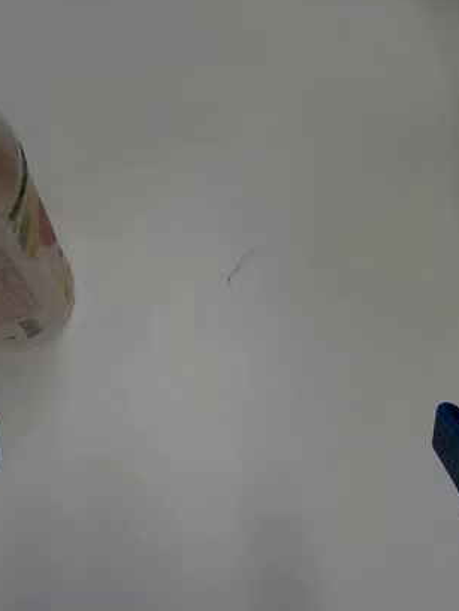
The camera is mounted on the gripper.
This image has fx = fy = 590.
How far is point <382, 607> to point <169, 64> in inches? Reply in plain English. Measured point to point, point <382, 607> and point <169, 64> are 13.6 in apart.
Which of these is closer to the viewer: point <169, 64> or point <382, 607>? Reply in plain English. Of point <169, 64> and point <382, 607>, nearest the camera position is point <382, 607>.
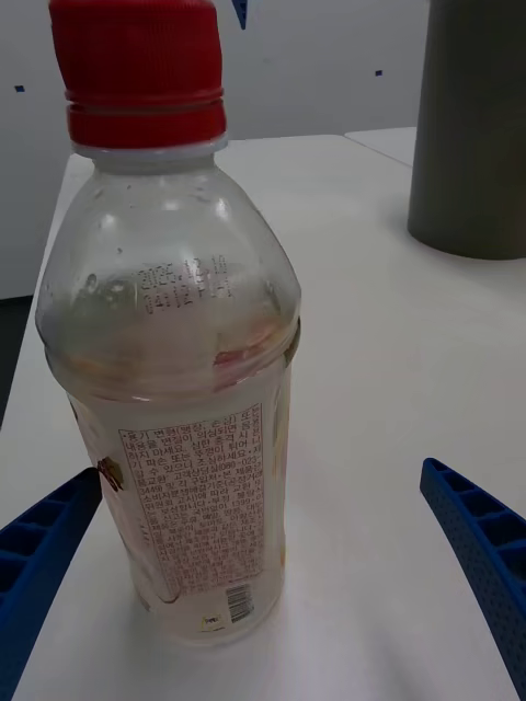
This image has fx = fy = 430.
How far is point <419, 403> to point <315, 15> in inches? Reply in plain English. Measured point to point, point <419, 403> and point <315, 15> are 64.0 in apart.
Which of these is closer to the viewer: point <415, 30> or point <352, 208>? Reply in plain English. Of point <415, 30> and point <352, 208>, nearest the camera position is point <352, 208>.
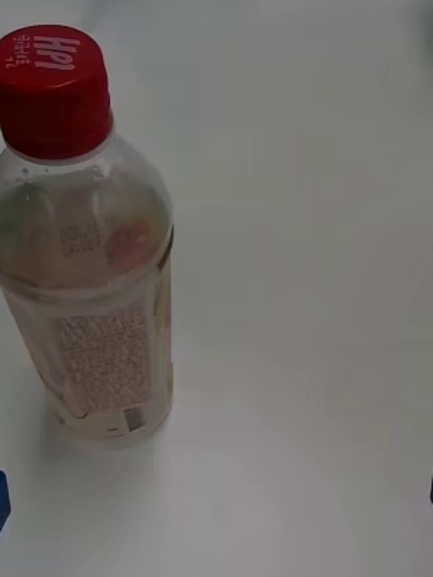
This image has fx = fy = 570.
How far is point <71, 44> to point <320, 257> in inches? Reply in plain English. Measured point to point, point <71, 44> and point <320, 257> are 10.1 in apart.
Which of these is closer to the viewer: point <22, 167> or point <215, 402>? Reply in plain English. Of point <22, 167> and point <215, 402>, nearest the camera position is point <22, 167>.
